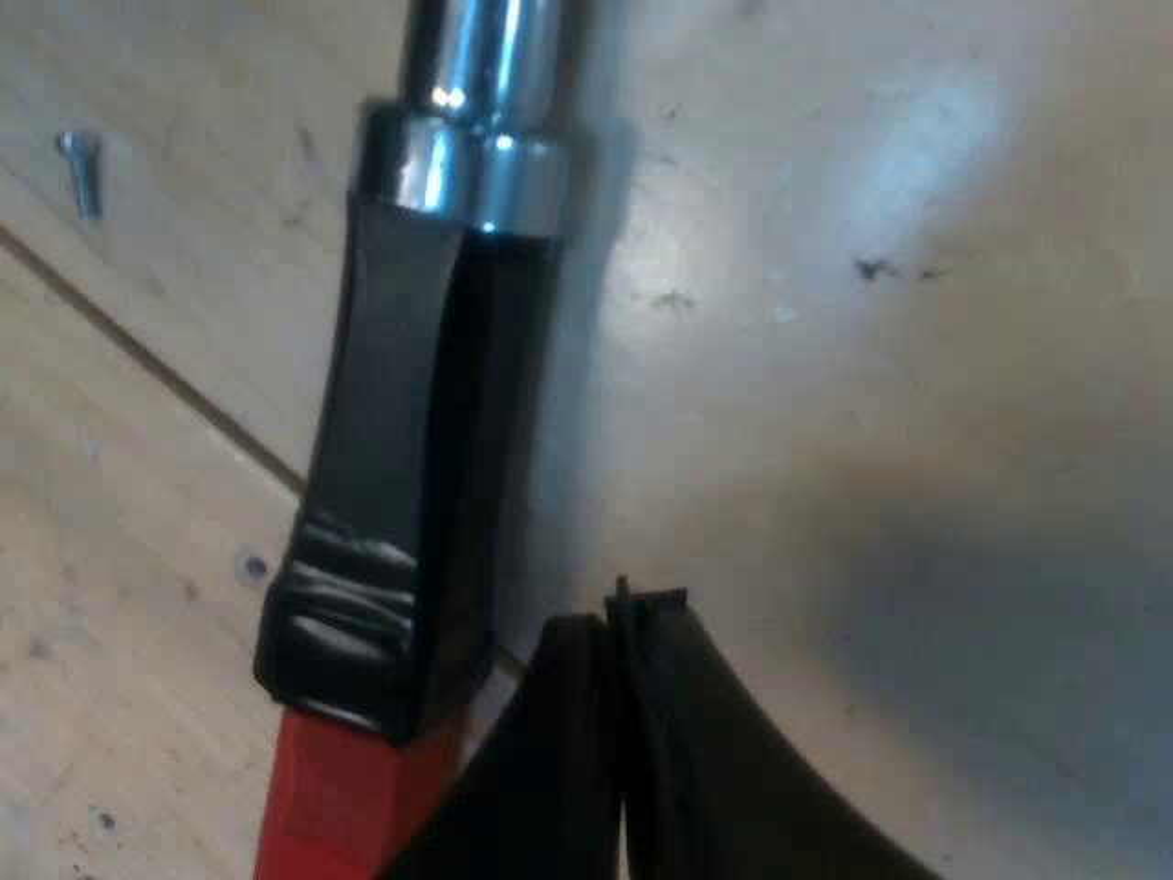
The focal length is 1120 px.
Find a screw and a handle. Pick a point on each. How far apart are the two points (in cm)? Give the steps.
Screw: at (76, 171), depth ≈ 17.5 cm
Handle: at (413, 457), depth ≈ 13.9 cm
Difference in the image plane ≈ 7.3 cm
Depth difference = 17.5 - 13.9 = 3.6 cm
Straight-line distance = √(difference in the image plane² + depth difference²) = √(7.3² + 3.6²) = 8.1 cm
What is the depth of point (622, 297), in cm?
15.0
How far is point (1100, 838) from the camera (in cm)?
14.6
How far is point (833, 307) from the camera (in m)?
0.141
